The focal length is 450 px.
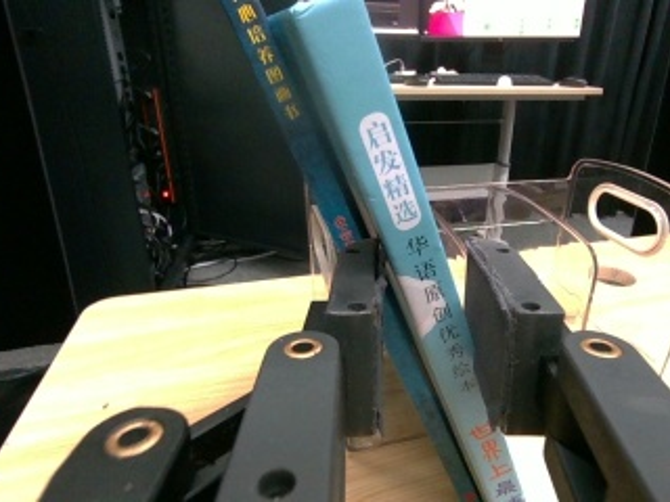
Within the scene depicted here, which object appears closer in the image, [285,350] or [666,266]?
[285,350]

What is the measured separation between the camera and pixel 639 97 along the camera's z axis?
2.202 m

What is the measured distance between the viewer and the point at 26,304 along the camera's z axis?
1.241 meters

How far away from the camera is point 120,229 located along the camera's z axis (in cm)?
139.7

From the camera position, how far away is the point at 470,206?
0.369 meters

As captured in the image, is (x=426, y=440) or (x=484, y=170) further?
(x=484, y=170)

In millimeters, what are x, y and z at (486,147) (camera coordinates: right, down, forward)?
(702, -479, 2035)

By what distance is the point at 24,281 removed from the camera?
47.92 inches

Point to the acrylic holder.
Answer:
[637,260]

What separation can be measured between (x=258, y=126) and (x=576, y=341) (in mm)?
1683

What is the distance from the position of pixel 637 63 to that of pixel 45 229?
260.0cm

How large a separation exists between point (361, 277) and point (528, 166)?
2421mm

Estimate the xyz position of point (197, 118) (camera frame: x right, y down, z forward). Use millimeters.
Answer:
(-526, -515, 1810)

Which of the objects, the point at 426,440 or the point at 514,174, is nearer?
the point at 426,440

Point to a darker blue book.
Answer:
[271,63]

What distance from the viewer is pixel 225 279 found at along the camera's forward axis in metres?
1.873

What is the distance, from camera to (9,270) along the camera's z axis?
119.8 cm

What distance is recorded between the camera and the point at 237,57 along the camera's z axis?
62.61 inches

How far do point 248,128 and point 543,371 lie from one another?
171.5 cm
